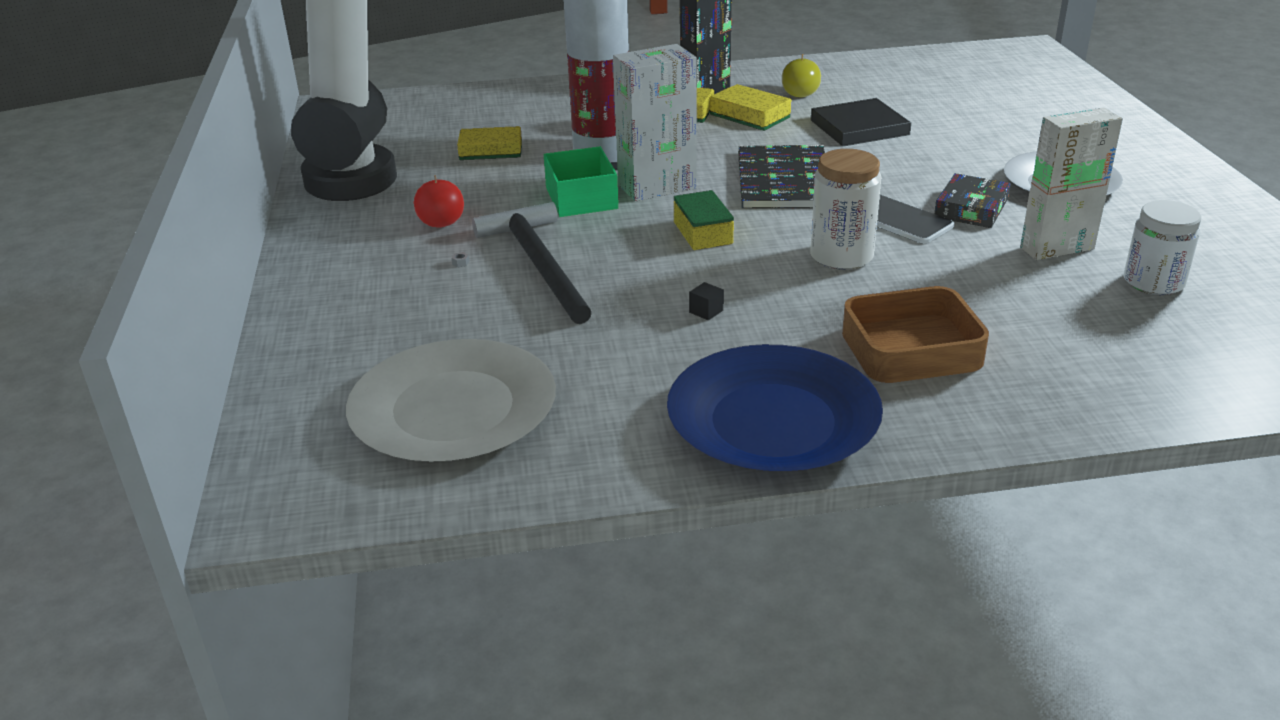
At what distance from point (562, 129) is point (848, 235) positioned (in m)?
0.602

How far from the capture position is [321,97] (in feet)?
5.151

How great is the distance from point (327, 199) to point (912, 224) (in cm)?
80.2

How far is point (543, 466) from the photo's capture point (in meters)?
1.128

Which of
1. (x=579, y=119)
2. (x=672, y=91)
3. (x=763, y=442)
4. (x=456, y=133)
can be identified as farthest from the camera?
(x=456, y=133)

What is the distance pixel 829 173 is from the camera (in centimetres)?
136.6

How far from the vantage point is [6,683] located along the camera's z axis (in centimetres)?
186.1

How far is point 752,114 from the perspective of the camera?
1.792 m

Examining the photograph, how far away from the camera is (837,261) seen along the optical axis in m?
1.418

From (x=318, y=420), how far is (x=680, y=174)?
647 millimetres

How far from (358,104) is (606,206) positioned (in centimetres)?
36.8

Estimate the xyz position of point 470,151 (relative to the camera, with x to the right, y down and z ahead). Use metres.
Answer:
(-0.252, -0.310, 1.724)

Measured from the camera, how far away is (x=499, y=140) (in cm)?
172.4

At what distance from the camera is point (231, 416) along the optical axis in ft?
3.970

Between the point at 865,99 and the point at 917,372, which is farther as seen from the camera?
the point at 865,99

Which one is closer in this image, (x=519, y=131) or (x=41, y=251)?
(x=519, y=131)

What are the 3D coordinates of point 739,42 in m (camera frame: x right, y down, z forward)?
(0.370, -1.181, 4.318)
